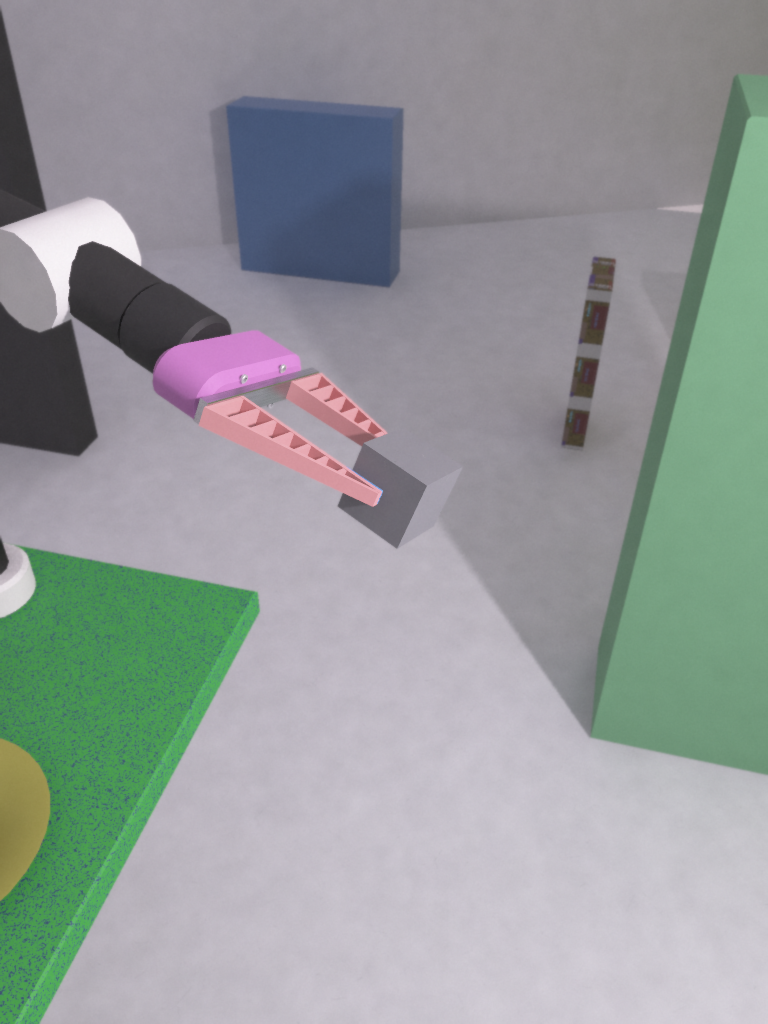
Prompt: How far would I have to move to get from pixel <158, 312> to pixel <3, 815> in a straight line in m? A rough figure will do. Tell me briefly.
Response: Roughly 0.4 meters.

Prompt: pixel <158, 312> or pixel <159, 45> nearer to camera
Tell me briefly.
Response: Looks like pixel <158, 312>.

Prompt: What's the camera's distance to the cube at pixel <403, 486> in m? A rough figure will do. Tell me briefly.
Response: The camera is 0.4 meters from the cube at pixel <403, 486>.

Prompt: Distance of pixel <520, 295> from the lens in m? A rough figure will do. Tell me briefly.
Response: Pixel <520, 295> sits about 3.6 meters away.

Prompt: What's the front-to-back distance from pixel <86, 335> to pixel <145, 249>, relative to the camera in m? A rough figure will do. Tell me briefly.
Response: 0.7 meters behind.

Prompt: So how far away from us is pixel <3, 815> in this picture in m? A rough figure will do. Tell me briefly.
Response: It's roughly 0.6 meters from the lens.

